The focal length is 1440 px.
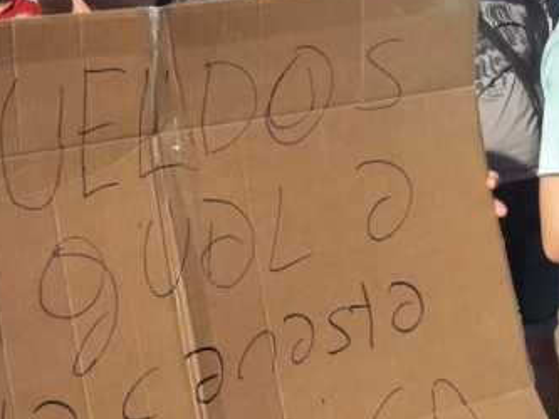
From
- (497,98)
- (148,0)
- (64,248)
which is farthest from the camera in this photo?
(497,98)

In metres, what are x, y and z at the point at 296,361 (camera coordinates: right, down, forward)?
(0.03, 0.25, 2.40)

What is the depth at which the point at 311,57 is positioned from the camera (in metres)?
2.39

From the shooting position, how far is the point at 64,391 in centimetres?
222

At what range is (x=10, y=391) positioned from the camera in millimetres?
2180

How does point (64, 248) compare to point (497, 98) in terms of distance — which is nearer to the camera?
point (64, 248)

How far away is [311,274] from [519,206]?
1.89 meters

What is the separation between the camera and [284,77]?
2.37m

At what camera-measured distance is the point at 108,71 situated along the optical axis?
2.22 metres

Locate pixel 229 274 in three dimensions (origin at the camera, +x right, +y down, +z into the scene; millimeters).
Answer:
(-82, 104, 2337)

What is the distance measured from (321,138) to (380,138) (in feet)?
0.38

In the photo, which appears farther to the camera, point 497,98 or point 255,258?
point 497,98

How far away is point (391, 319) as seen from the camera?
2.48m

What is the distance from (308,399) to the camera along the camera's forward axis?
2.42 metres

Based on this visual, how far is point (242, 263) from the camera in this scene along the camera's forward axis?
2.35 m

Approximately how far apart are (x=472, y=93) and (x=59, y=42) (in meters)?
0.80

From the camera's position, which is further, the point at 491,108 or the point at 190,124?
the point at 491,108

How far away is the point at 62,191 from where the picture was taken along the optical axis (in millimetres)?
2210

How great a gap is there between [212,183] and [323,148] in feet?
0.70

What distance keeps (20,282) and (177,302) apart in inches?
10.3

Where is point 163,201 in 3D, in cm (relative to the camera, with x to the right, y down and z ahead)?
(-18, -1, 229)

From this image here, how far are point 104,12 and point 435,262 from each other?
75 cm

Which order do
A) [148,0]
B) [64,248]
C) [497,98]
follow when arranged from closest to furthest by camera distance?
[64,248] < [148,0] < [497,98]
